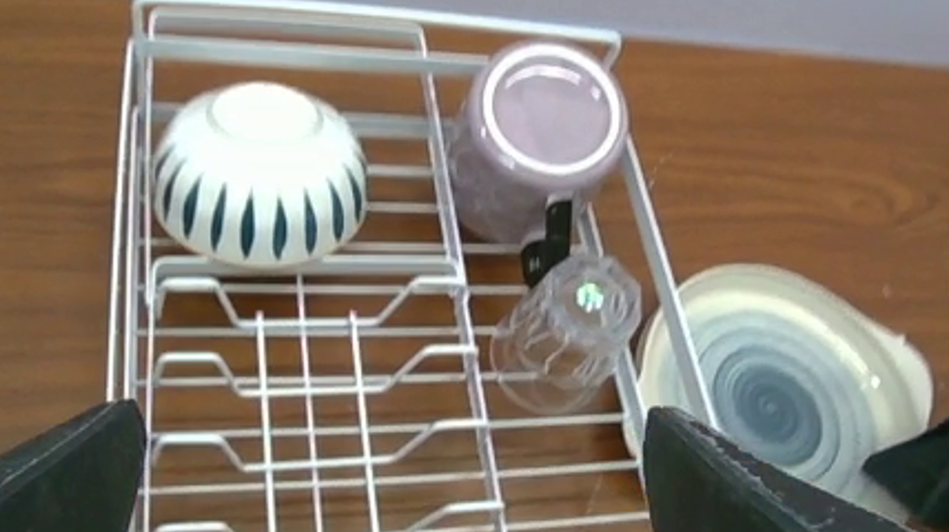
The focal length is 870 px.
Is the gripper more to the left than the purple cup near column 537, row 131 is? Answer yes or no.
Yes
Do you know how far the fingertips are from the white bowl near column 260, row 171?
The separation between the fingertips and the white bowl near column 260, row 171 measures 11.0 in.
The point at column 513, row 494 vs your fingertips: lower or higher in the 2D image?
In the 2D image, the point at column 513, row 494 appears lower than the fingertips.
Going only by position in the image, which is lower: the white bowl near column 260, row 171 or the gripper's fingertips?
The gripper's fingertips are lower in the image.
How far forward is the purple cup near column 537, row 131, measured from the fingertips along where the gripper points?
The remaining forward travel before the fingers are even with the purple cup near column 537, row 131 is 10.3 in.
